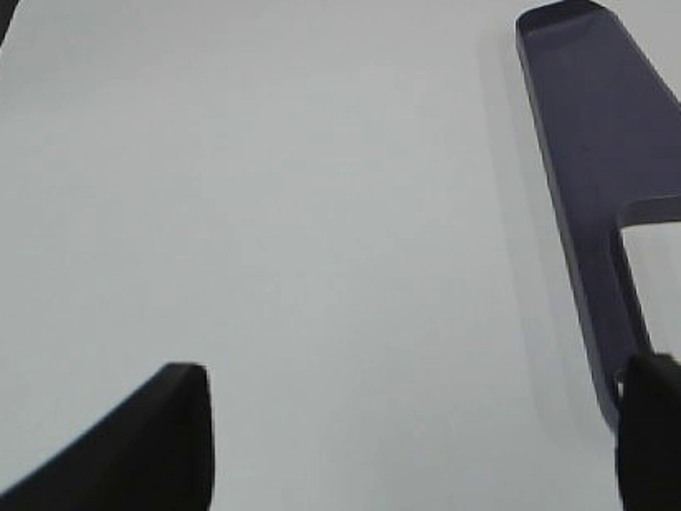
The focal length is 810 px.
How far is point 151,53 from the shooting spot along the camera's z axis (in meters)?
0.615

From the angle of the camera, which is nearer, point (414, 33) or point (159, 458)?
point (159, 458)

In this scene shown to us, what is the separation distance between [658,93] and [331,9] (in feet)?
0.842

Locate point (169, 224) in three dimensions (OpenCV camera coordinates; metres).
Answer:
(-0.103, -0.020, 0.507)

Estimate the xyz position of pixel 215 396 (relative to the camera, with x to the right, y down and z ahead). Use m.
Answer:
(-0.063, 0.071, 0.428)

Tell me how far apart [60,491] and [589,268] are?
1.306 ft

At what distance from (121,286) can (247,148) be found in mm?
124

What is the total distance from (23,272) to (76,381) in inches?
3.50

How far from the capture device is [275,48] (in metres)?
0.605

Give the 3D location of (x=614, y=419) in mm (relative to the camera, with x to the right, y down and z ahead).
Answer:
(132, 79, 390)

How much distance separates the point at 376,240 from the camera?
0.480m

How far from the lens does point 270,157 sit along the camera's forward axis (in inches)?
21.01

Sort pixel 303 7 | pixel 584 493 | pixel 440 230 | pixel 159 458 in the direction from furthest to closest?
pixel 303 7, pixel 440 230, pixel 584 493, pixel 159 458

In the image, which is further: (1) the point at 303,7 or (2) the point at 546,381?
(1) the point at 303,7

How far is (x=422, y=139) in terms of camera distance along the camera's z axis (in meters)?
0.530

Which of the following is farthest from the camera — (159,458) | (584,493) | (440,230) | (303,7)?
(303,7)

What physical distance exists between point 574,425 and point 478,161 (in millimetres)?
187

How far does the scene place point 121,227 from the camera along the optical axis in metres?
0.509

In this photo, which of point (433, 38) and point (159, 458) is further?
point (433, 38)

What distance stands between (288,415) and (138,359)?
90 mm

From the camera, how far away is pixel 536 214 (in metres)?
0.480

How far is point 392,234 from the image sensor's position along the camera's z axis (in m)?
0.482

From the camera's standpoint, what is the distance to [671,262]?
0.447 m
